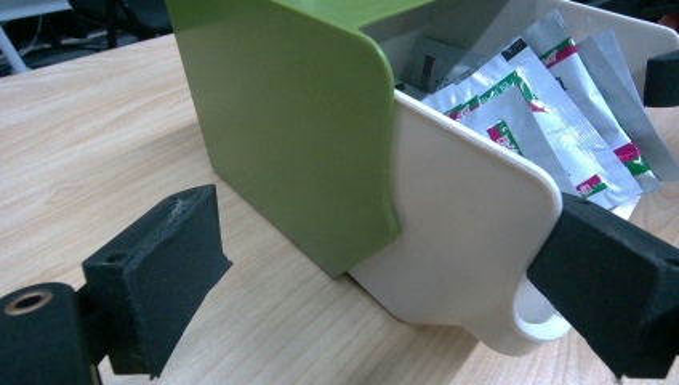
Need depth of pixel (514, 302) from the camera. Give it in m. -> Somewhere near 0.10 m.
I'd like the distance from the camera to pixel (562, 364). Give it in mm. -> About 160 mm from the camera.
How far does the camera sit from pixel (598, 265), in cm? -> Approximately 7 cm.
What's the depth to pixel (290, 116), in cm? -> Maybe 14 cm.
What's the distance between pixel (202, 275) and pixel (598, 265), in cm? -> Approximately 8 cm.
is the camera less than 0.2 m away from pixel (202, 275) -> yes
